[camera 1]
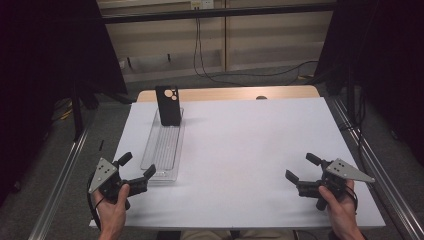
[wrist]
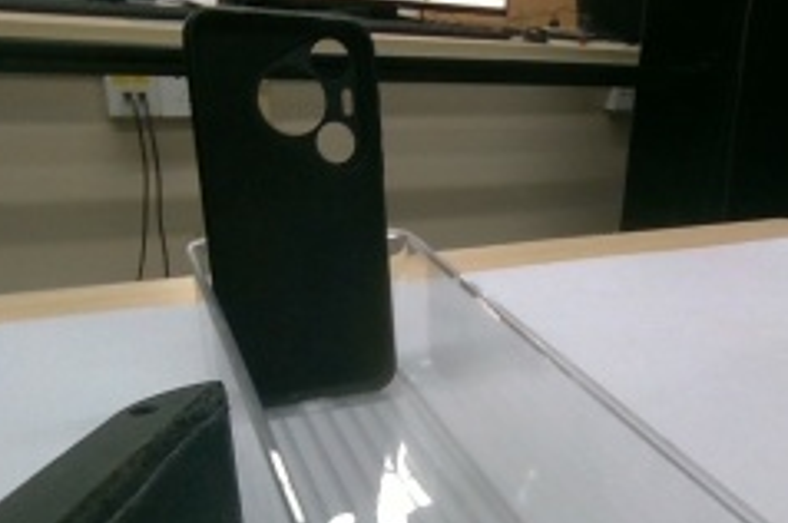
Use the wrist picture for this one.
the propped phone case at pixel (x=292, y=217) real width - 78 mm.
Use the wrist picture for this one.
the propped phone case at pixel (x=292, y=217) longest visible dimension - 164 mm.
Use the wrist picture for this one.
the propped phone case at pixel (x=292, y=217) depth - 313 mm.
